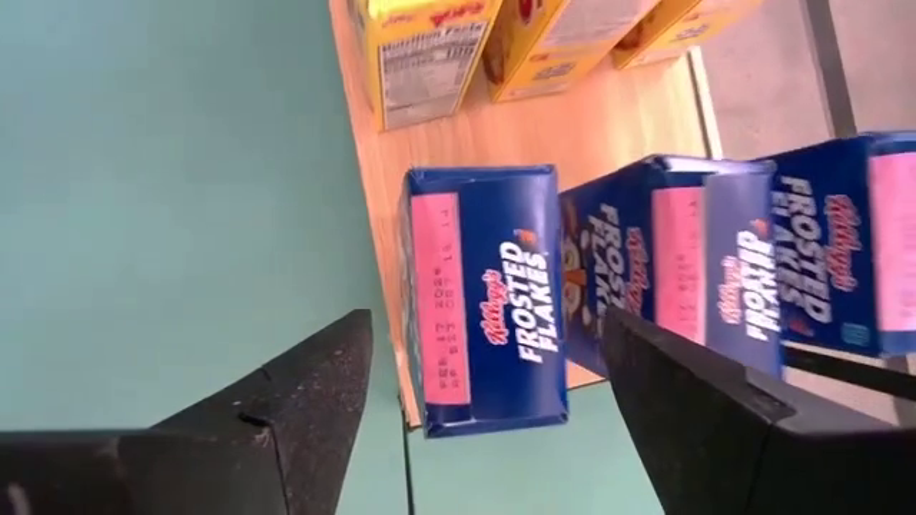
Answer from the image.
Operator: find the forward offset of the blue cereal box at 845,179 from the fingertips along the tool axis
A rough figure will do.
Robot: About 0.05 m.
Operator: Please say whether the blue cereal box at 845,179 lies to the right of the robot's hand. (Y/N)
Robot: Y.
